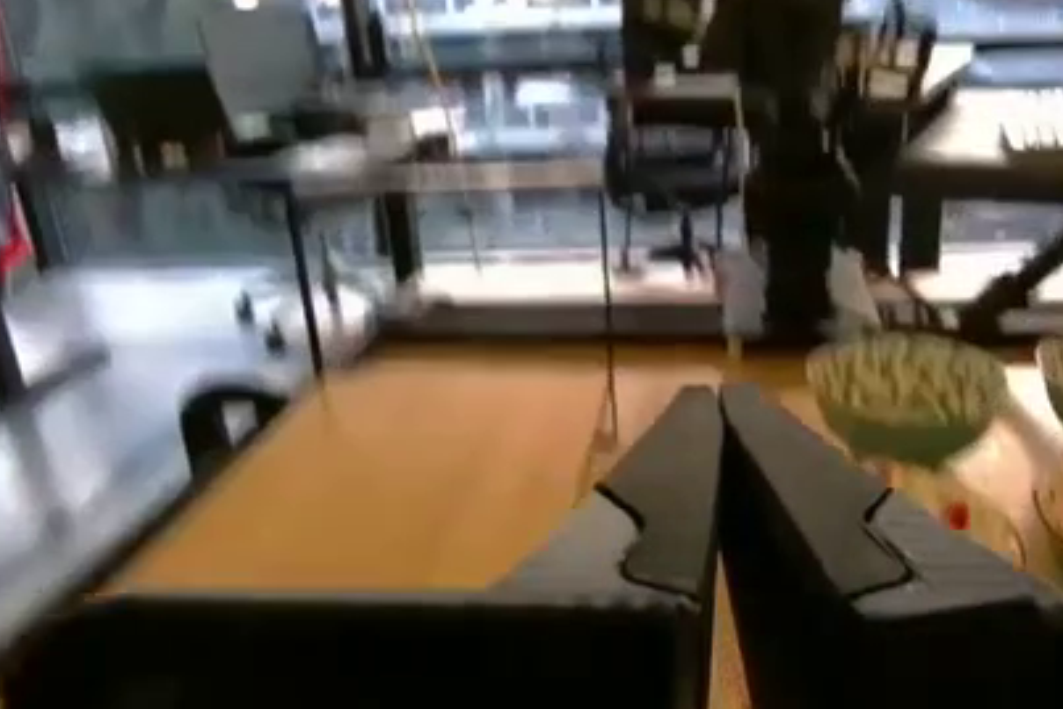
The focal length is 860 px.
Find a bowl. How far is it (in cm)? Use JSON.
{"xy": [911, 388], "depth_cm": 55.9}
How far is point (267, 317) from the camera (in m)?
3.120
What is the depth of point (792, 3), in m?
0.521
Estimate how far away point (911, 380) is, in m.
0.560
